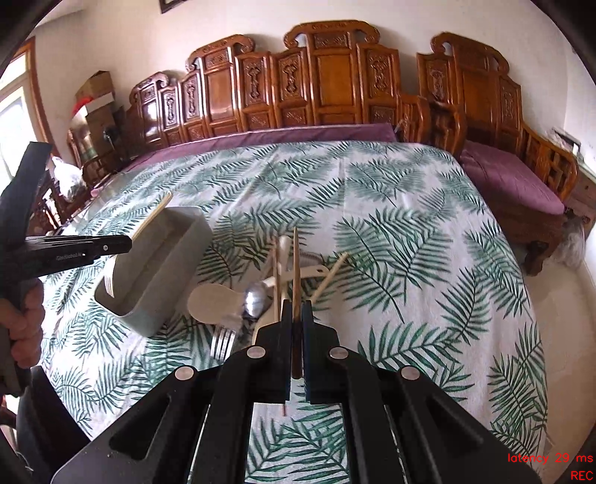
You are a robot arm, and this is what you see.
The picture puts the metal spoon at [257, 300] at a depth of 25 cm.
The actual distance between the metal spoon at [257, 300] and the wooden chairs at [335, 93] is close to 118 cm.
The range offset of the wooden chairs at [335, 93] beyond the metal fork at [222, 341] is 77 cm.
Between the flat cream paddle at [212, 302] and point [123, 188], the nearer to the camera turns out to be the flat cream paddle at [212, 302].
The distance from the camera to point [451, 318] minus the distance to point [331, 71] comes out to -71 cm.
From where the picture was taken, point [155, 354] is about 22 cm away.
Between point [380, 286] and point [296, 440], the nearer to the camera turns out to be point [296, 440].
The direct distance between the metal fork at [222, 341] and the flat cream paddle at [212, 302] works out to 5 cm.
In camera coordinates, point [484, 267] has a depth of 24 cm.
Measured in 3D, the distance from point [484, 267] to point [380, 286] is 17 cm.
